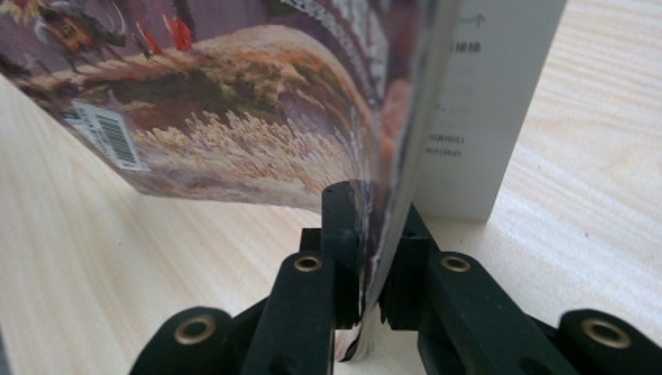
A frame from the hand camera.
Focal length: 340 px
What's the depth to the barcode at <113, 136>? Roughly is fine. ~15 cm
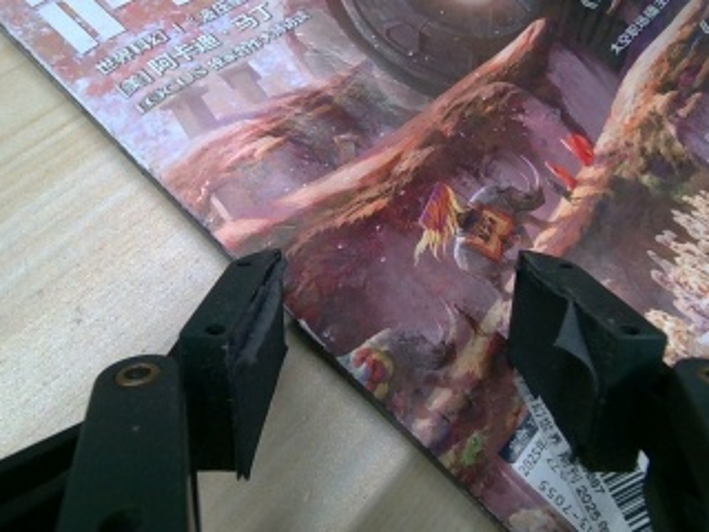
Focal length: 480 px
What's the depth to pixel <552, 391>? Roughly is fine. ~8 cm
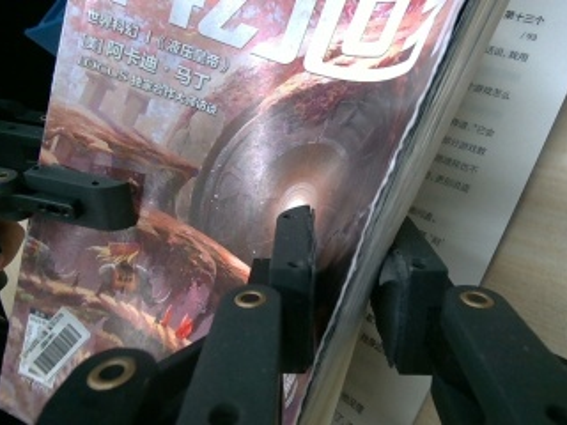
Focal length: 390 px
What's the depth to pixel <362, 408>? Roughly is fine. ~13 cm
